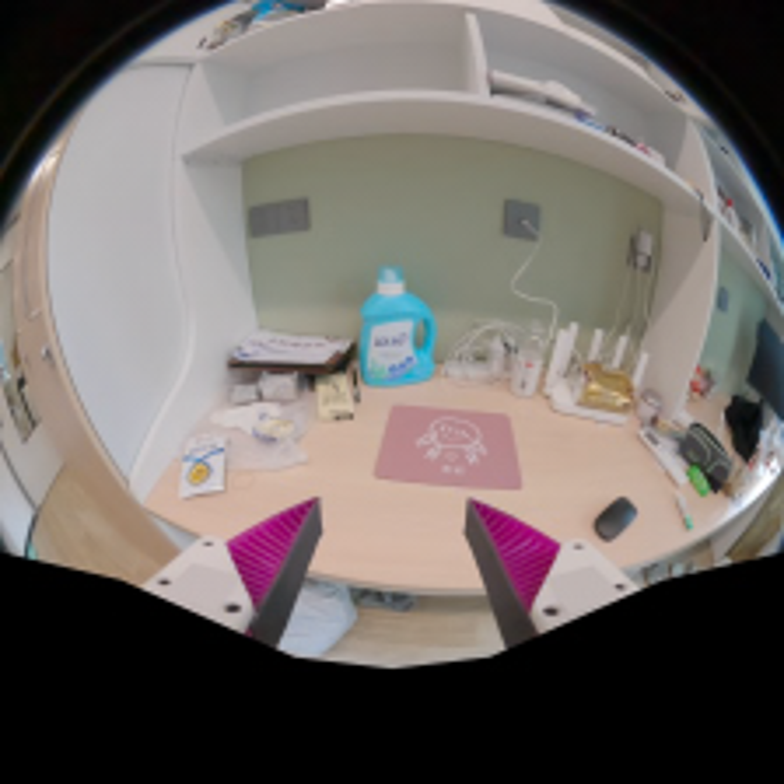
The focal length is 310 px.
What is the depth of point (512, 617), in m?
0.07
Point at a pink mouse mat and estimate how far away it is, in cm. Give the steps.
Pixel: (446, 442)
Edge pixels: (384, 442), (517, 452)
Apparent size = sqrt((517 - 384)^2 + (452 - 442)^2) = 133 px
Actual size: about 25.9 cm
Depth = focal length * actual size / apparent size = 310 * 25.9 / 133 = 60.4 cm
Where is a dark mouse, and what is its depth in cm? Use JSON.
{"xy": [617, 519], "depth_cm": 37.4}
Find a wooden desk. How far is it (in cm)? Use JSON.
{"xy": [369, 526], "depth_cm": 42.8}
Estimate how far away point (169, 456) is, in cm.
49.7
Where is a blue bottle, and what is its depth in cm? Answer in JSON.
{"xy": [397, 330], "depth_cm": 66.6}
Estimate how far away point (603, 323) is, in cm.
69.6
